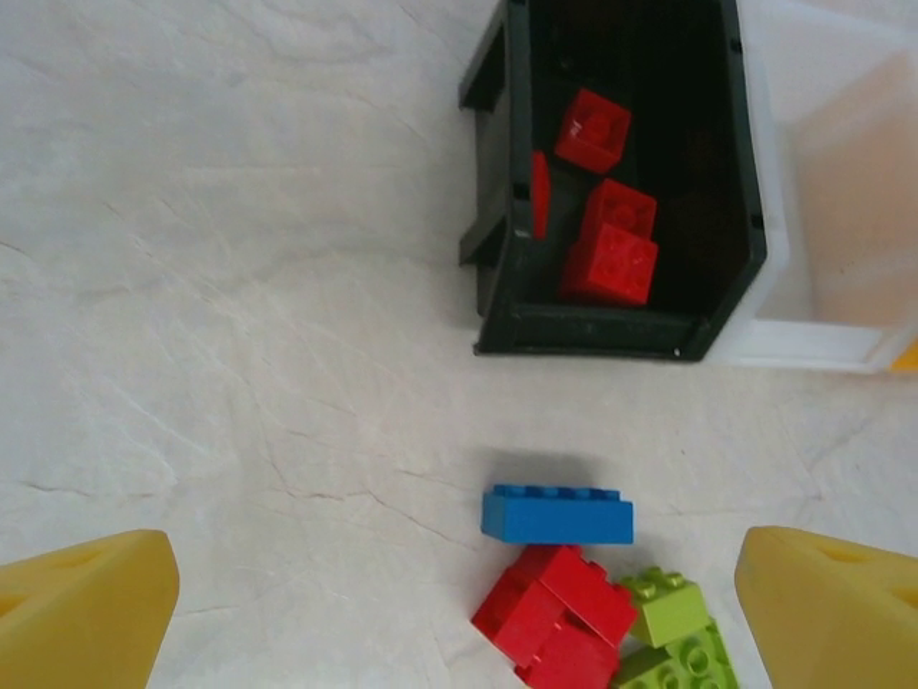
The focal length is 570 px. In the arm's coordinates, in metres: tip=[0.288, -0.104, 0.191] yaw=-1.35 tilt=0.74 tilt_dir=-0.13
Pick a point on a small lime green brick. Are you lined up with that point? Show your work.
Small lime green brick: at (670, 606)
Going straight down, the gripper lands at: (339, 508)
Offset right in the image ≈ 0.147 m
Offset up in the image ≈ -0.045 m
Image right, in the arm's axes = (cos(yaw), sin(yaw)) = (cos(-1.35), sin(-1.35)) = (0.219, -0.976)
Image up, in the arm's axes = (-sin(yaw), cos(yaw)) = (0.976, 0.219)
Move = offset right × image right + offset up × image up = 0.147 × (0.219, -0.976) + (-0.045) × (0.976, 0.219) = (-0.012, -0.153) m
New position = tip + move = (0.288, -0.104) + (-0.012, -0.153) = (0.276, -0.257) m
Length of the move = √((-0.012)² + (-0.153)²) = 0.153 m
Lined up (within 0.02 m)? 0.153 ≥ 0.02, so no
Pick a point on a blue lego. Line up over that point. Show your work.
Blue lego: at (547, 516)
Going straight down, the gripper lands at: (339, 508)
Offset right in the image ≈ 0.087 m
Offset up in the image ≈ -0.003 m
Image right, in the arm's axes = (cos(yaw), sin(yaw)) = (cos(-1.35), sin(-1.35)) = (0.219, -0.976)
Image up, in the arm's axes = (-sin(yaw), cos(yaw)) = (0.976, 0.219)
Move = offset right × image right + offset up × image up = 0.087 × (0.219, -0.976) + (-0.003) × (0.976, 0.219) = (0.016, -0.086) m
New position = tip + move = (0.288, -0.104) + (0.016, -0.086) = (0.304, -0.190) m
Length of the move = √(0.016² + (-0.086)²) = 0.087 m
Lined up to begin with (within 0.02 m)? 0.087 ≥ 0.02, so no
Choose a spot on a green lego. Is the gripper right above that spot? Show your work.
Green lego: at (693, 661)
Going straight down, the gripper lands at: (339, 508)
Offset right in the image ≈ 0.175 m
Offset up in the image ≈ -0.076 m
Image right, in the arm's axes = (cos(yaw), sin(yaw)) = (cos(-1.35), sin(-1.35)) = (0.219, -0.976)
Image up, in the arm's axes = (-sin(yaw), cos(yaw)) = (0.976, 0.219)
Move = offset right × image right + offset up × image up = 0.175 × (0.219, -0.976) + (-0.076) × (0.976, 0.219) = (-0.036, -0.187) m
New position = tip + move = (0.288, -0.104) + (-0.036, -0.187) = (0.252, -0.291) m
Length of the move = √((-0.036)² + (-0.187)²) = 0.190 m
Lined up (within 0.02 m)? 0.190 ≥ 0.02, so no
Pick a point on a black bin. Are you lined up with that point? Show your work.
Black bin: at (664, 58)
Going straight down, the gripper lands at: (339, 508)
Offset right in the image ≈ 0.158 m
Offset up in the image ≈ 0.232 m
Image right, in the arm's axes = (cos(yaw), sin(yaw)) = (cos(-1.35), sin(-1.35)) = (0.219, -0.976)
Image up, in the arm's axes = (-sin(yaw), cos(yaw)) = (0.976, 0.219)
Move = offset right × image right + offset up × image up = 0.158 × (0.219, -0.976) + 0.232 × (0.976, 0.219) = (0.261, -0.103) m
New position = tip + move = (0.288, -0.104) + (0.261, -0.103) = (0.549, -0.207) m
Length of the move = √(0.261² + (-0.103)²) = 0.281 m
Lined up (within 0.02 m)? 0.281 ≥ 0.02, so no
